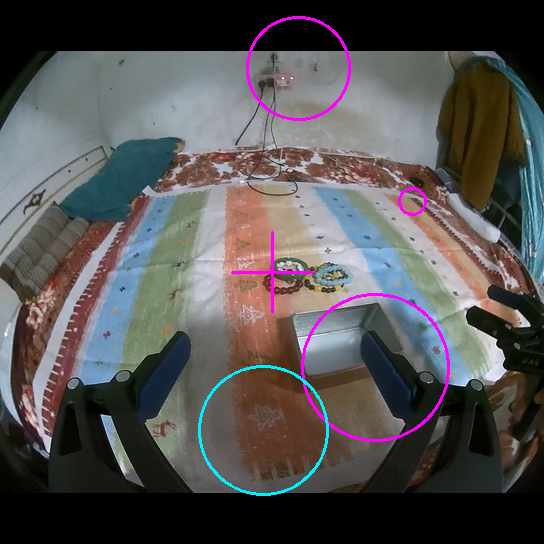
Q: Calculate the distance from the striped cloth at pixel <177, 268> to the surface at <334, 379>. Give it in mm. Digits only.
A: 355
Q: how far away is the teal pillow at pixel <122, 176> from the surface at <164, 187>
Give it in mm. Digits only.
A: 187
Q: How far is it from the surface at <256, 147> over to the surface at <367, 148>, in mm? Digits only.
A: 630
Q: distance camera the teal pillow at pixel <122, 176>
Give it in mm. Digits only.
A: 576
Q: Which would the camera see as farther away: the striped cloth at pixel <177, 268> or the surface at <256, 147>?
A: surface at <256, 147>
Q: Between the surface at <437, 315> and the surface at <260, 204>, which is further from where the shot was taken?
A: surface at <260, 204>
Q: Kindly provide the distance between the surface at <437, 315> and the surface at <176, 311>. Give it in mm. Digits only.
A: 516
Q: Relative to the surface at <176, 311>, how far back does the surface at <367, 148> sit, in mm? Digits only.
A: 636
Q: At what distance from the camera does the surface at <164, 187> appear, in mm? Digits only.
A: 698
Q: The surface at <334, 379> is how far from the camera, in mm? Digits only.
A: 227
